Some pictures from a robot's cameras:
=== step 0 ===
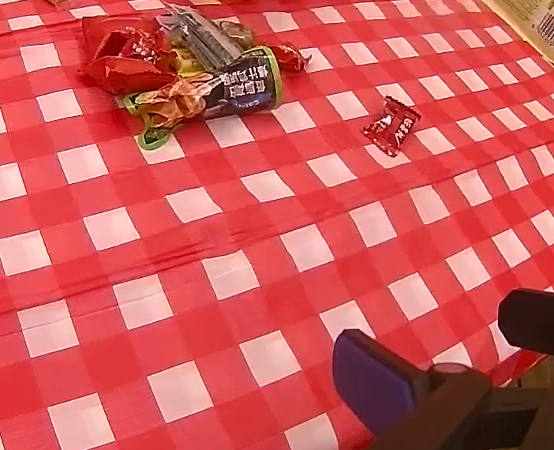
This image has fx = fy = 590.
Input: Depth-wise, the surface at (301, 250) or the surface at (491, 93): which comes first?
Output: the surface at (301, 250)
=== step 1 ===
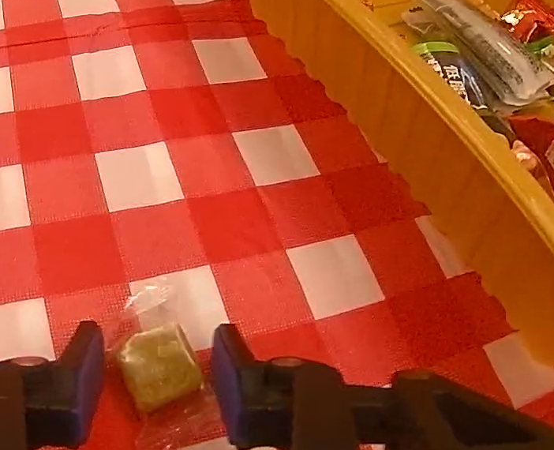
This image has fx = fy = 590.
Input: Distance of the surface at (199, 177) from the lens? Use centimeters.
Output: 21.5 cm
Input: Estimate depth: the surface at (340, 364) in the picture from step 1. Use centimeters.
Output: 18.4 cm
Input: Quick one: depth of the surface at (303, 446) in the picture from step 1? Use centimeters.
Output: 7.7 cm
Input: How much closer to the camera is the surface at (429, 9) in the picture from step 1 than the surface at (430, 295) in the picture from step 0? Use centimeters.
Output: 10.5 cm
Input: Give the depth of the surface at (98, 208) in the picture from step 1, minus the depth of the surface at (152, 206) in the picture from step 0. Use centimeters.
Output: -16.7 cm
